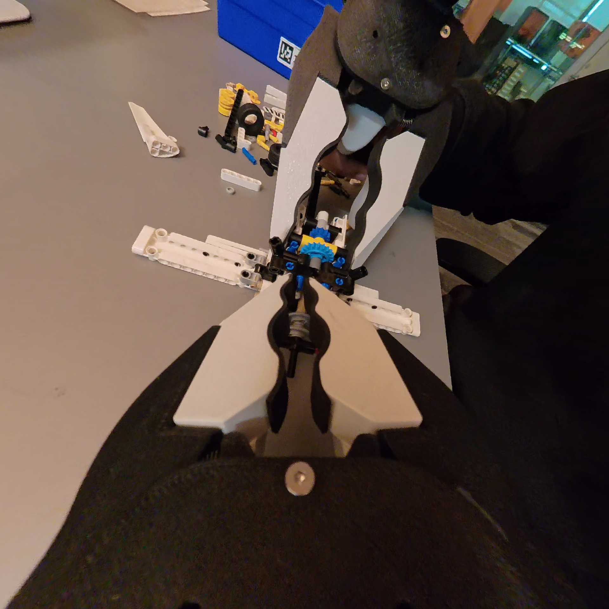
Question: How far away from the viewer does the spot at (297, 371) sit?
Answer: approx. 0.176 meters

Question: From the camera, how far is the spot at (579, 473)?
Answer: approx. 0.168 meters

Question: distance camera the spot at (510, 7)
Answer: approx. 3.822 meters

Question: What distance is the spot at (520, 37) from the camera at?
Answer: approx. 3.836 meters

Question: Distance between the spot at (510, 7) and the spot at (276, 273) please
Answer: approx. 6.528 meters

Question: 0.5 meters: is the spot at (465, 191) farther than that from the camera?
Answer: no

Question: From the camera, how far is the spot at (276, 273)?
Answer: approx. 0.158 meters

